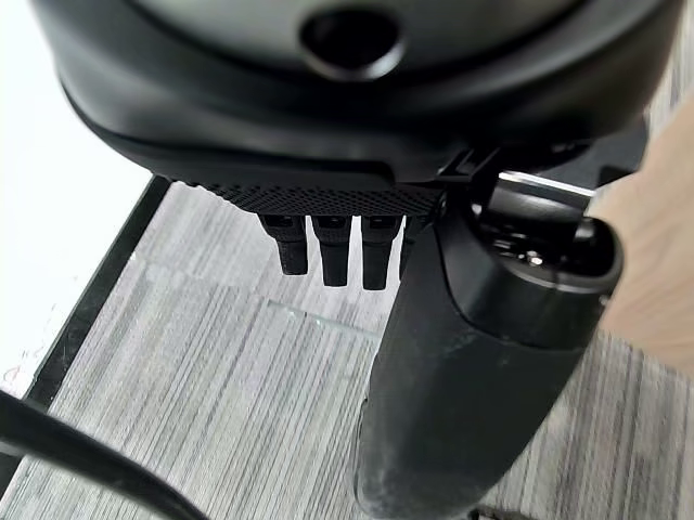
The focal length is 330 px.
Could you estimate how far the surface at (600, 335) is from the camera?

50.2 cm

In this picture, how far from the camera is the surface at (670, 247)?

26.0 cm

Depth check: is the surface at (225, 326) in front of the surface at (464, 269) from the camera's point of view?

no

